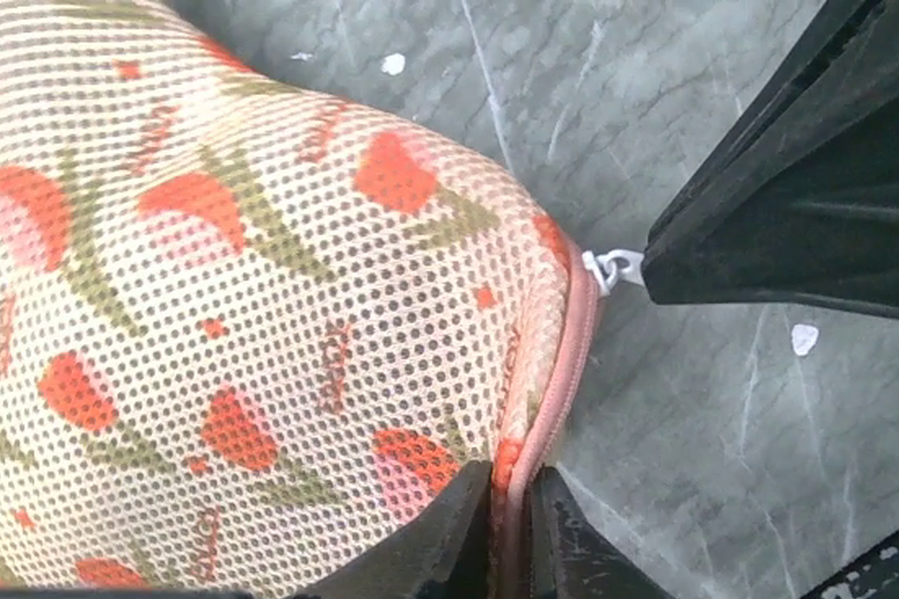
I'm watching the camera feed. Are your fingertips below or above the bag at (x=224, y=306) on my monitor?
Below.
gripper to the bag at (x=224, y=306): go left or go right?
Left.
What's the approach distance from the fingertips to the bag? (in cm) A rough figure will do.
About 4 cm.
